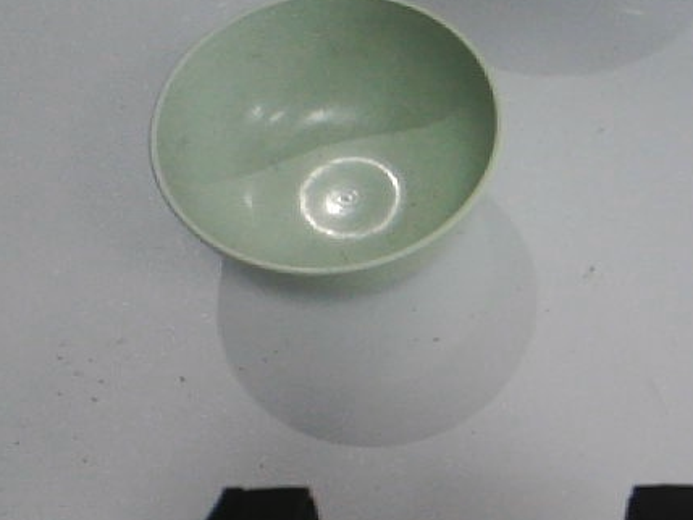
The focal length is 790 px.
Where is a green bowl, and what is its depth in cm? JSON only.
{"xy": [323, 133], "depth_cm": 38.0}
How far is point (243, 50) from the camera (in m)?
0.345
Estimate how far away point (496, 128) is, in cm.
30.9
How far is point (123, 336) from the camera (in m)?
0.334
